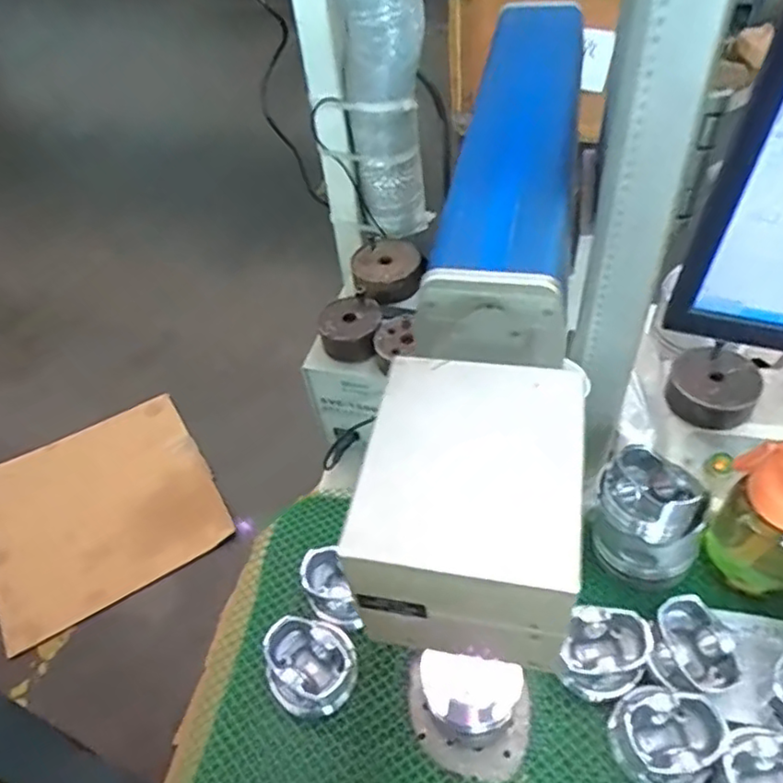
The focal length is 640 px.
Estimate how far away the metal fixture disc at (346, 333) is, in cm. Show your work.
Edge pixels: (351, 295), (351, 363)
Real size: about 7.7 cm
Apparent size = 363 - 295 = 68 px
Distance = focal length * real size / apparent size = 640 * 7.7 / 68 = 72.5 cm
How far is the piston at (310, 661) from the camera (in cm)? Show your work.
Edge pixels: (310, 619), (310, 719)
Real size: about 9.3 cm
Apparent size = 719 - 619 = 100 px
Distance = focal length * real size / apparent size = 640 * 9.3 / 100 = 59.5 cm
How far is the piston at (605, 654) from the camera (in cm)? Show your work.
Edge pixels: (598, 606), (598, 703)
Real size: about 8.8 cm
Apparent size = 703 - 606 = 97 px
Distance = focal length * real size / apparent size = 640 * 8.8 / 97 = 58.1 cm
